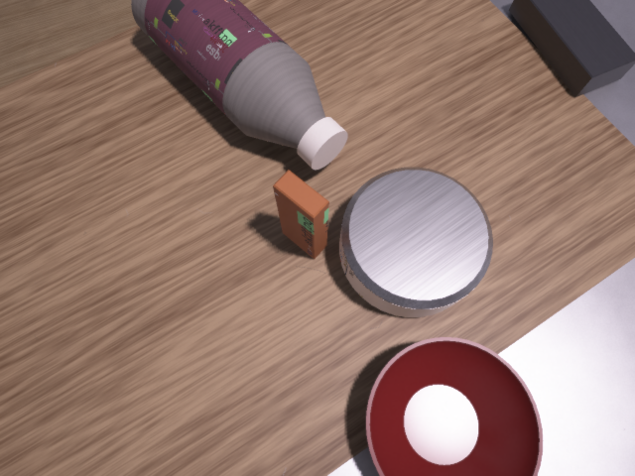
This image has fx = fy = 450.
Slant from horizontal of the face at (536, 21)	90°
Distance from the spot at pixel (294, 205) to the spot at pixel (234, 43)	4.4 inches
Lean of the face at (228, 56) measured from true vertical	66°
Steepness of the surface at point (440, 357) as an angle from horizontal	48°
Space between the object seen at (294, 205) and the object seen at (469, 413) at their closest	2.9 inches
